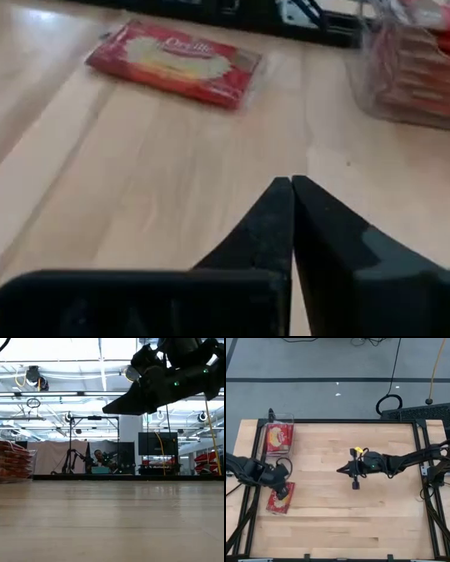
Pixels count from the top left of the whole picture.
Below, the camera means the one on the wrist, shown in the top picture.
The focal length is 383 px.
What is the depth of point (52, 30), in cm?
42.9
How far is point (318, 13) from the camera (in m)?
0.510
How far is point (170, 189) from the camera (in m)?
0.285
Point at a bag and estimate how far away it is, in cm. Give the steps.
Location: (176, 62)
Opposite edges: (104, 39), (249, 84)
Apparent size = √((249 − 104)² + (84 − 39)²) = 152 px
True size ≈ 16.2 cm
Distance = focal length × true size / apparent size = 383 × 16.2 / 152 = 40.8 cm
